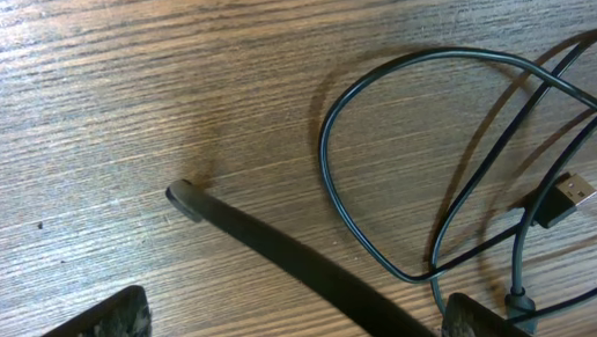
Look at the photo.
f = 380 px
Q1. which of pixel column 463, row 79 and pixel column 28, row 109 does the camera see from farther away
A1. Pixel column 463, row 79

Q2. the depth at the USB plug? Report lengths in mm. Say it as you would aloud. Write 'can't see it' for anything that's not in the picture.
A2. One hundred seventy-three millimetres

